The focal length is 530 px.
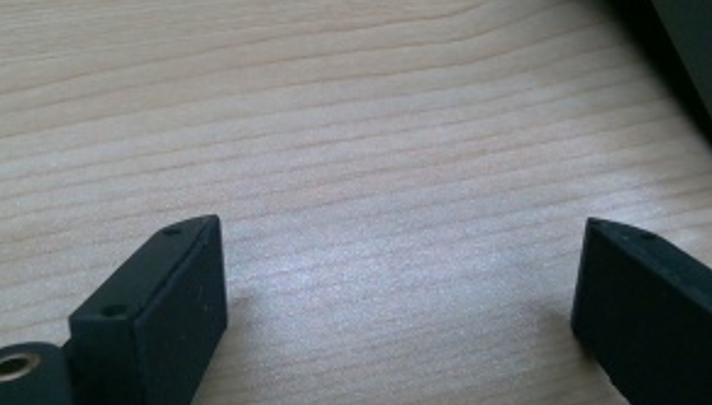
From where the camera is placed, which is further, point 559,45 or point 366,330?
point 559,45

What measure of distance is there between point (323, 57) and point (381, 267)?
63 millimetres

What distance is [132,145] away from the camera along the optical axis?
13.0 centimetres

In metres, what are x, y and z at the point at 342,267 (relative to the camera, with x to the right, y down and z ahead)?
(-0.003, 0.014, 0.115)

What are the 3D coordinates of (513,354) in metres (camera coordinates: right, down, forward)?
(0.032, 0.031, 0.105)

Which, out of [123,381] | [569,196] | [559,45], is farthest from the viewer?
[559,45]

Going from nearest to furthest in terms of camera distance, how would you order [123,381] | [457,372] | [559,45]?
[123,381] → [457,372] → [559,45]

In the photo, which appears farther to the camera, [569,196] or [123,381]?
[569,196]

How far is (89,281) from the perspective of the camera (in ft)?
0.369

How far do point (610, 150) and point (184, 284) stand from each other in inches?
4.19

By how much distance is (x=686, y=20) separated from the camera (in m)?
0.126

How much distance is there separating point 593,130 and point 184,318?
0.108m

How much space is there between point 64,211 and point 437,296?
0.087m

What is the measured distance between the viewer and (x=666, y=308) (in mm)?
67

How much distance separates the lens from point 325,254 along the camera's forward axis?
0.116 meters

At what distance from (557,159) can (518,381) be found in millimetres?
55

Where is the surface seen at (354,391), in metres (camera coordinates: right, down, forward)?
(0.000, 0.037, 0.102)

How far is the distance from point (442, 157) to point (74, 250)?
0.087 meters

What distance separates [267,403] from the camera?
3.95 inches

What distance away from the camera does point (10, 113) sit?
0.443ft

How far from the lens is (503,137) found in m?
0.132

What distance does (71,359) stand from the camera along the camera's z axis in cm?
6.2

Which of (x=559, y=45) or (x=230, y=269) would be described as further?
(x=559, y=45)
